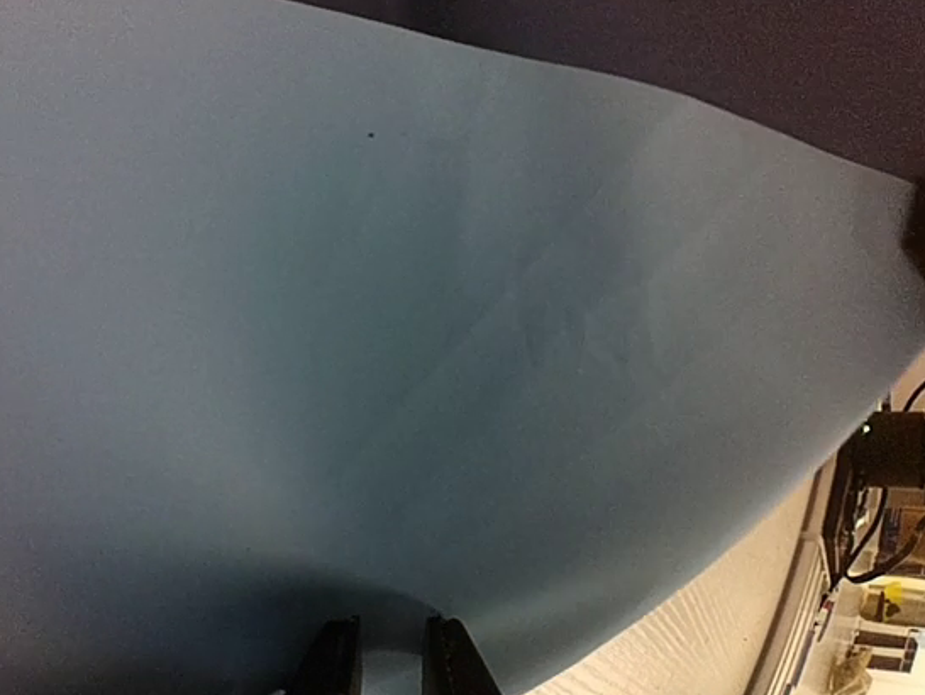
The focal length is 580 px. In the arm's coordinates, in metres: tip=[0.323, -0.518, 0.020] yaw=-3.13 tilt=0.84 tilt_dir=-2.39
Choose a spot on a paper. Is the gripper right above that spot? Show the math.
Paper: at (290, 316)
Where the gripper would land: (400, 639)
Gap right in the image ≈ -0.019 m
Gap up in the image ≈ 0.056 m
Image right, in the arm's axes = (cos(yaw), sin(yaw)) = (cos(-3.13), sin(-3.13)) = (-1.000, -0.012)
Image up, in the arm's axes = (-sin(yaw), cos(yaw)) = (0.012, -1.000)
Move = gap right × image right + gap up × image up = -0.019 × (-1.000, -0.012) + 0.056 × (0.012, -1.000) = (0.020, -0.056) m
New position = tip + move = (0.323, -0.518) + (0.020, -0.056) = (0.343, -0.574) m
Distance to move = √(0.020² + (-0.056)²) = 0.059 m
Lined up (within 0.02 m)? 0.059 ≥ 0.02, so no
